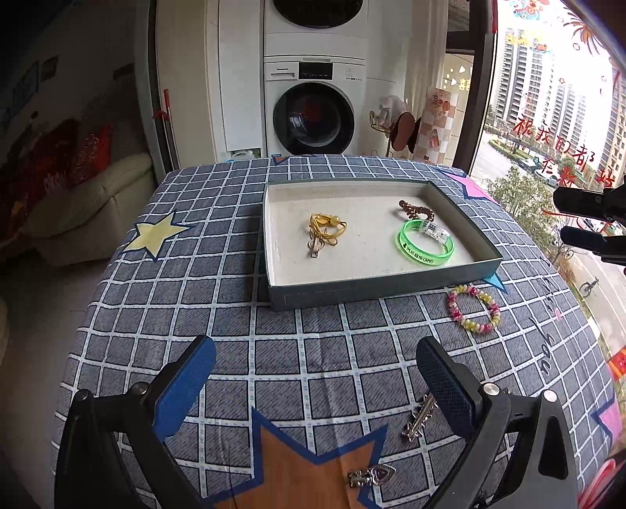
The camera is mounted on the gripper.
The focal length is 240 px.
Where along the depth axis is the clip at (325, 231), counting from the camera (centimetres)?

31.1 cm

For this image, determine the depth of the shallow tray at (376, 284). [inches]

8.8 in

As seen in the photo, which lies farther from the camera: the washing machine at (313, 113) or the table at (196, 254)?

the washing machine

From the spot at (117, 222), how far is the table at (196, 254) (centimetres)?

92.5 cm

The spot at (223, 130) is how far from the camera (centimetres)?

123.4 cm

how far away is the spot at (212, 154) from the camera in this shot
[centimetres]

105.7 cm

